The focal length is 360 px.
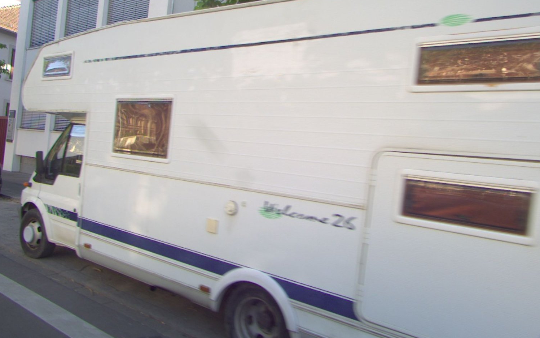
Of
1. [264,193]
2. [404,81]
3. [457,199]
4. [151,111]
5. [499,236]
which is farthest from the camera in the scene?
[151,111]

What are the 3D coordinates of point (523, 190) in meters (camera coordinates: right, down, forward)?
(1.36, 0.11, 1.84)

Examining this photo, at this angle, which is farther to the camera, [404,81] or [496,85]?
[404,81]

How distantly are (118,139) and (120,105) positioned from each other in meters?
0.35

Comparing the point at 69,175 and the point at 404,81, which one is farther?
the point at 69,175

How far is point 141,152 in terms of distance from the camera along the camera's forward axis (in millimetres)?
3680

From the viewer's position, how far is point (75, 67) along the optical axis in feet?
14.3

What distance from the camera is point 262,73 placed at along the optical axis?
2.86 metres

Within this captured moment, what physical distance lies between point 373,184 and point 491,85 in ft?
2.81

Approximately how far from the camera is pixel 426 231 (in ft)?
6.91

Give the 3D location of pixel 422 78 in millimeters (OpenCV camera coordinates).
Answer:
(944, -534, 2188)

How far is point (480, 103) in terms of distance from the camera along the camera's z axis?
6.61ft

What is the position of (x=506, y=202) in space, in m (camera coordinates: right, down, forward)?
(1.31, 0.18, 1.90)

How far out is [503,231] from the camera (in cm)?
188

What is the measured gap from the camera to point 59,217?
467 cm

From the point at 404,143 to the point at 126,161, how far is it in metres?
2.81

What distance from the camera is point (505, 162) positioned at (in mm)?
1915

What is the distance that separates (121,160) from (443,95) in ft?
10.3

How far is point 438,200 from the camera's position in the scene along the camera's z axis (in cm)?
210

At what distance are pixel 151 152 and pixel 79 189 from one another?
1.54 metres

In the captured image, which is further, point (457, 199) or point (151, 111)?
point (151, 111)

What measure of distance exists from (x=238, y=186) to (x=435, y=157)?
4.98ft

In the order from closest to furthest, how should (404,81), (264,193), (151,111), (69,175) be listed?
(404,81) → (264,193) → (151,111) → (69,175)
